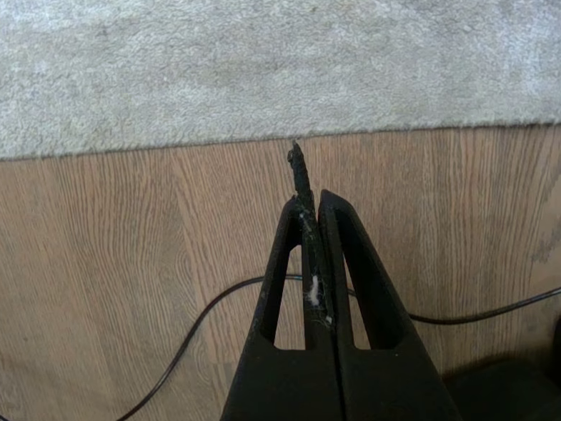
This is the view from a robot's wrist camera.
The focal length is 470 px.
Q1. Could you estimate how far the spot at pixel (176, 131) is from the camera (cm)? Reply in plain English.
A1. Its depth is about 46.2 centimetres.

Q2. What's the distance to the spot at pixel (161, 106) from the camera position (cm)? Reply in plain English.
A2. Maybe 45.3 centimetres.

Q3. Give an estimate of the distance between the spot at pixel (148, 2) and the spot at pixel (339, 16). [cm] Reply in plain English.
A3. Around 17.1 centimetres.

Q4. Determine whether the spot at pixel (451, 288) is positioned farther from the camera than the spot at pixel (339, 16).
A4. yes

